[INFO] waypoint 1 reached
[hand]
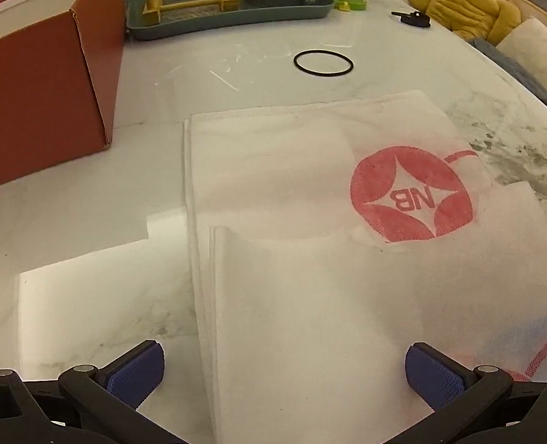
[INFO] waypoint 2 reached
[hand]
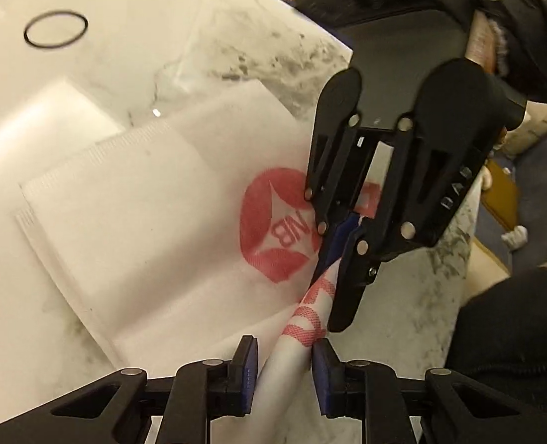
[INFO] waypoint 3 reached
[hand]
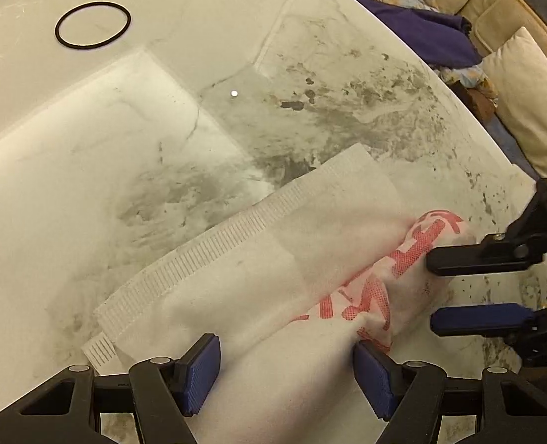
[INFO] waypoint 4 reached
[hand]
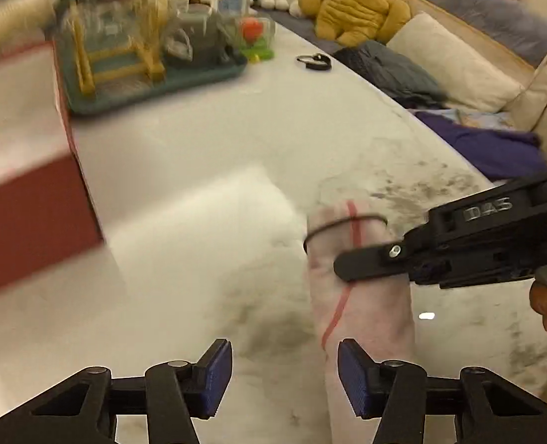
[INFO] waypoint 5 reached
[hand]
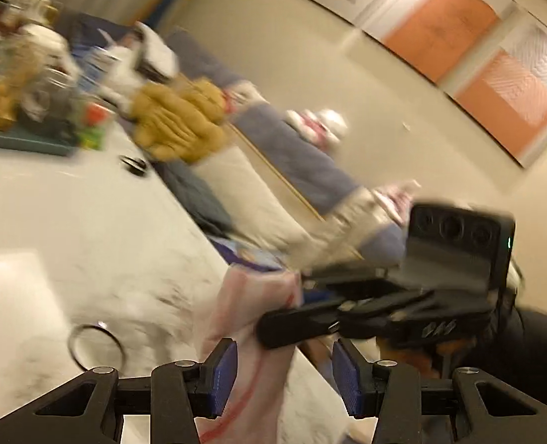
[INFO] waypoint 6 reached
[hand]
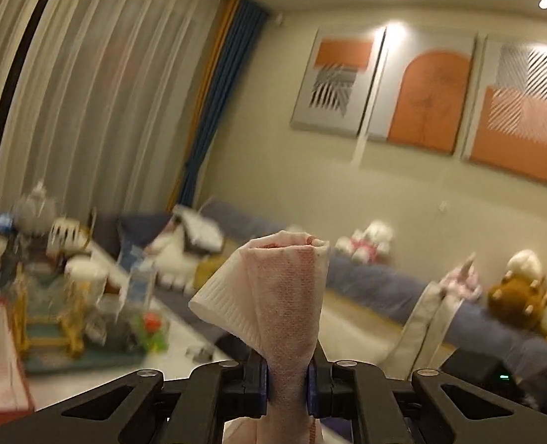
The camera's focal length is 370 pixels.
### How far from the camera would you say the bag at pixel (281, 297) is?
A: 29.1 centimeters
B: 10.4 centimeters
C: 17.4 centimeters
B

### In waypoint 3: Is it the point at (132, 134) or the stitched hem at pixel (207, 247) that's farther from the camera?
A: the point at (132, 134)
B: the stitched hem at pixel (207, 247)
A

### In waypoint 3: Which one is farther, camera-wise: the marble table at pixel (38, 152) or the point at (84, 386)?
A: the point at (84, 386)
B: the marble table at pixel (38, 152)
B

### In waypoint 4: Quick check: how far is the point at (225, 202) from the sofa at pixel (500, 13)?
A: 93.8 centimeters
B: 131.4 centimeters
B

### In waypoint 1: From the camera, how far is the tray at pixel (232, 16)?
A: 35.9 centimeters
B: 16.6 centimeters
A

